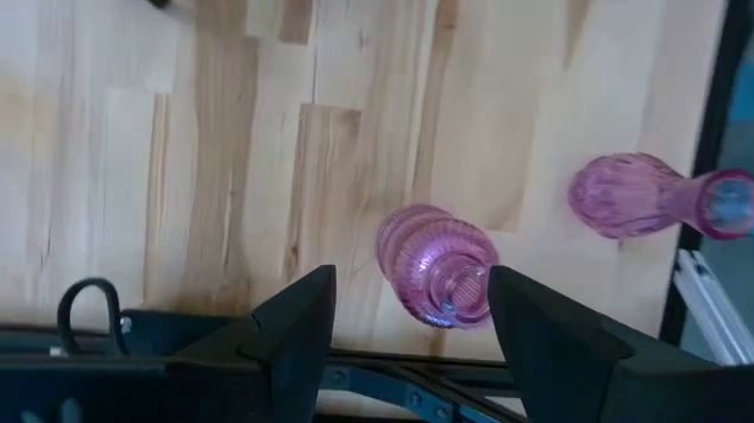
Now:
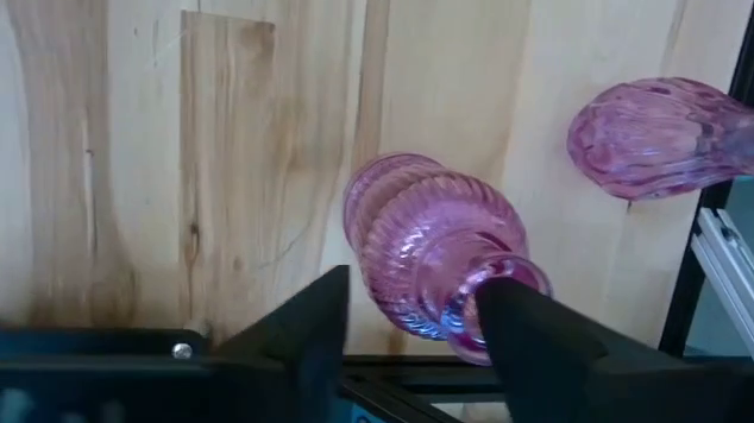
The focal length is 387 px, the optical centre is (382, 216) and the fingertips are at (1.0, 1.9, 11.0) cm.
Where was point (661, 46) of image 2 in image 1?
[635, 129]
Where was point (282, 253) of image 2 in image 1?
[356, 270]
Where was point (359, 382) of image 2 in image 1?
[411, 371]
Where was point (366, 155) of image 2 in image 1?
[419, 202]
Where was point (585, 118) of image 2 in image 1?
[579, 179]
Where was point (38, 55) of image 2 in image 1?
[209, 131]
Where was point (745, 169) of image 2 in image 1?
[681, 217]
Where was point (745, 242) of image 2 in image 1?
[718, 280]
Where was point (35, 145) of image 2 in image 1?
[198, 189]
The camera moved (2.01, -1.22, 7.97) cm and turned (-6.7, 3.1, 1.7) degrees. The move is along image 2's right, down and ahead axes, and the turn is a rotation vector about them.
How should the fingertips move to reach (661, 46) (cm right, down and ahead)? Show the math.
In image 1: (635, 129)
Lens distortion: small
Without the rotation = (635, 129) rotated by (6.7, -3.1, -1.7) degrees = (611, 76)
Shift in x = 611 - 661 = -50 px
Pixels from centre = 611 - 382 = 229 px
Depth = (focal length * move right - pixels from centre * move ahead) / shift = (387 * 2.01 - 229 * 7.97) / (-50) = (777.87 - 1825.13) / (-50) = -1047.26 / (-50) = 20.9 cm
Right of the camera ≈ 15.3 cm
Down from the camera ≈ -9.3 cm
Offset = (right, down, depth) - fingertips = (15.3, -9.3, 20.9) - (1.0, 1.9, 11.0) = (14.3, -11.2, 9.9) cm
Would closing now pinch that exact spot? no
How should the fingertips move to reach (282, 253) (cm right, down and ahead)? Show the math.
In image 1: (356, 270)
Lens distortion: small
Without the rotation = (356, 270) rotated by (6.7, -3.1, -1.7) degrees = (336, 226)
Shift in x = 336 - 282 = 54 px
Pixels from centre = 336 - 382 = -46 px
Depth = (focal length * move right - pixels from centre * move ahead) / shift = (387 * 2.01 - (-46) * 7.97) / 54 = (777.87 - (-366.62)) / 54 = 1144.49 / 54 = 21.2 cm
Right of the camera = (x - centre x) * depth / focal length = (282 - 382) * 21.2 / 387 = -5.5 cm
Down from the camera = (y - centre y) * depth / focal length = (253 - 216) * 21.2 / 387 = 2.0 cm
Offset = (right, down, depth) - fingertips = (-5.5, 2.0, 21.2) - (1.0, 1.9, 11.0) = (-6.5, 0.1, 10.2) cm
Would closing now pinch that exact spot? no
